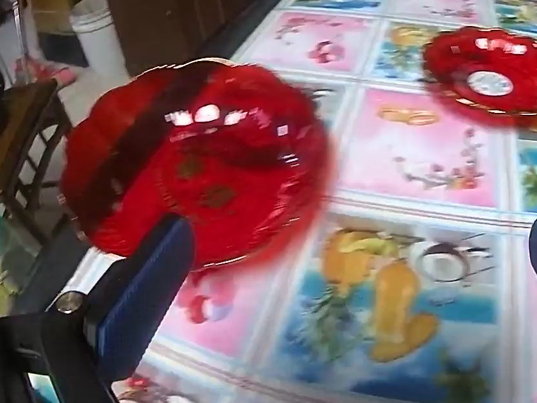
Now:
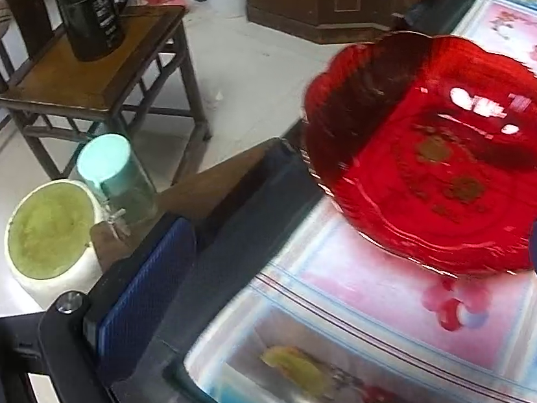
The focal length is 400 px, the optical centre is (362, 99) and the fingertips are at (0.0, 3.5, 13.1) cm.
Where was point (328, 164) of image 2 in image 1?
[85, 199]
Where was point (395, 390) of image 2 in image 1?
[150, 376]
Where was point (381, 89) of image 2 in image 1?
[135, 125]
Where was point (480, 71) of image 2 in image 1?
[222, 85]
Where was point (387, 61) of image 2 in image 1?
[140, 98]
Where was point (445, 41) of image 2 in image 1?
[193, 66]
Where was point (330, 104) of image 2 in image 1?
[87, 150]
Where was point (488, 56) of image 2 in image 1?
[231, 69]
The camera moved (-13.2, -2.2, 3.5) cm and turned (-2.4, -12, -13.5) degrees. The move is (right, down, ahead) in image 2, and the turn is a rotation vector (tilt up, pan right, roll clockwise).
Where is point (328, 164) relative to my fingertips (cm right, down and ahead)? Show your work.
Match in image 1: (85, 199)
Lens distortion: too large to triangulate
Depth by eye ≈ 23.3 cm
Right of the camera = (x - centre x) · depth / focal length = (328 - 362) · 23.3 / 400 = -2.0 cm
Down from the camera = (y - centre y) · depth / focal length = (164 - 99) · 23.3 / 400 = 3.8 cm
Offset = (right, down, depth) - fingertips = (-2.0, 3.8, 23.3) - (0.0, 3.5, 13.1) = (-2.0, 0.3, 10.2) cm
Would closing now pinch that exact spot? no
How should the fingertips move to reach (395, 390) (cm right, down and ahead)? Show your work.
Match in image 1: (150, 376)
Lens distortion: too large to triangulate
Depth by eye ≈ 16.0 cm
Right of the camera ≈ 1.7 cm
Down from the camera ≈ 14.5 cm
Offset = (right, down, depth) - fingertips = (1.7, 14.5, 16.0) - (0.0, 3.5, 13.1) = (1.7, 11.0, 2.9) cm
Would closing now pinch that exact spot? no
